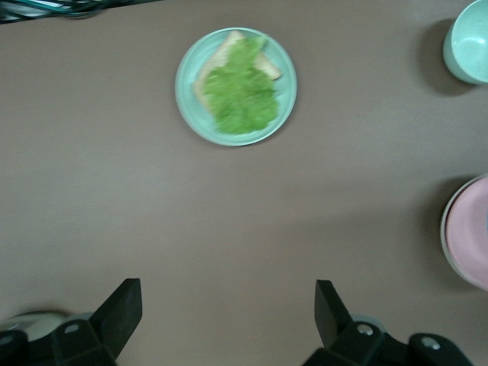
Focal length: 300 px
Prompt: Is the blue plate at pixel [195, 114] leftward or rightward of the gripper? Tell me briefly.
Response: Left, that's it.

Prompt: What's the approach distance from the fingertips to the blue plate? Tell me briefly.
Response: Roughly 14.1 in ahead of the tips.

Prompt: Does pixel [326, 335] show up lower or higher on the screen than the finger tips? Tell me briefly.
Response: In the picture, pixel [326, 335] appears lower than the finger tips.

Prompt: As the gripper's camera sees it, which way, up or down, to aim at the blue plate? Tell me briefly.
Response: Up, in its own frame.

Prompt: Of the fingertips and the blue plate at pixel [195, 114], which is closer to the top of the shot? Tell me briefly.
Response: The blue plate at pixel [195, 114] is closer to the top edge than the fingertips.

